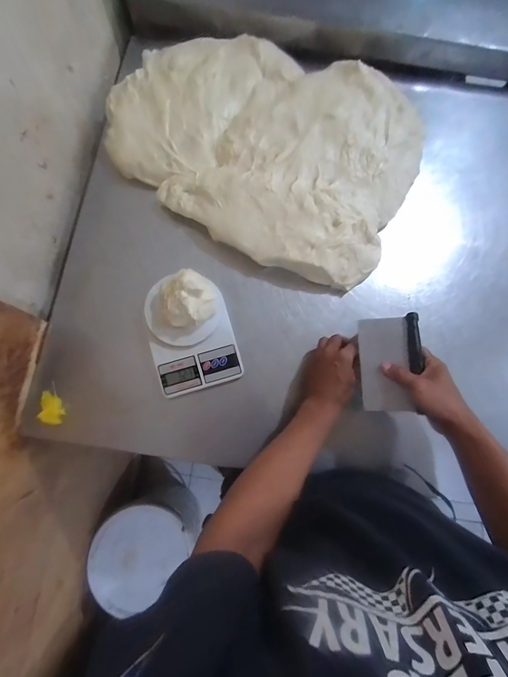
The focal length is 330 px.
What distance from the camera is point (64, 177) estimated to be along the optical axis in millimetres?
669

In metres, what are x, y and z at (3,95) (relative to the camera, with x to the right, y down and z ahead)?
(-0.372, -0.362, 0.498)

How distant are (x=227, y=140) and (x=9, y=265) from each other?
44.7 centimetres

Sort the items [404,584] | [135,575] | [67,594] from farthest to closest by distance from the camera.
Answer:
[135,575], [67,594], [404,584]

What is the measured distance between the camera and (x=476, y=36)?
73.0 centimetres

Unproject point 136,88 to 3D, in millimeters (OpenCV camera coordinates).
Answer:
(-235, -497, 666)

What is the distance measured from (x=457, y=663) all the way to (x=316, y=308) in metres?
0.52

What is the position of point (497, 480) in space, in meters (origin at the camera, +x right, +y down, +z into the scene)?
(0.297, 0.174, 0.409)

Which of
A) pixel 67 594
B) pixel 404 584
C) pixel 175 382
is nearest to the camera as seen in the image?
pixel 404 584

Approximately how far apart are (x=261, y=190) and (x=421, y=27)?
52.8 centimetres

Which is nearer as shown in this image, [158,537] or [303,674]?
[303,674]

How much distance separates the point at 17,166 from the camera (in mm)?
547

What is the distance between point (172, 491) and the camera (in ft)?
4.40

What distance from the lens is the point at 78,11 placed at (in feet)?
2.07

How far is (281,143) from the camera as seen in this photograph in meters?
0.64

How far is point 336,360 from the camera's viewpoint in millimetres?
535

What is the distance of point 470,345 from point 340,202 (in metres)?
0.37

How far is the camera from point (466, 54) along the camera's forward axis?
2.373ft

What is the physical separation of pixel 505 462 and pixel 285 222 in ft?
1.58

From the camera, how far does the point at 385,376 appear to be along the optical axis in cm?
53.2

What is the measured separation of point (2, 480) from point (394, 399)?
667 millimetres

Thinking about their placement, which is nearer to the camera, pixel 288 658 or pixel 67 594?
pixel 288 658

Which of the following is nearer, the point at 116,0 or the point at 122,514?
the point at 116,0
